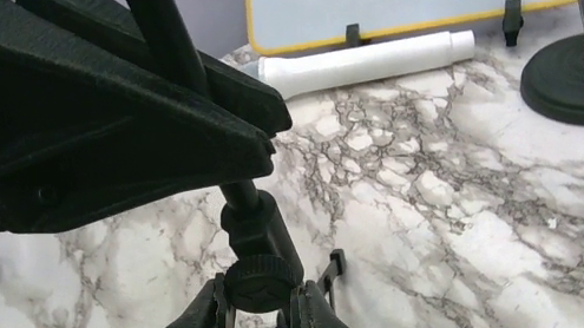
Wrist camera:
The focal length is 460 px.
From where the picture was taken, the round-base mic holder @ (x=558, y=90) is about 356 millimetres away.
With the gripper as reference, the round-base mic holder sits to the right.
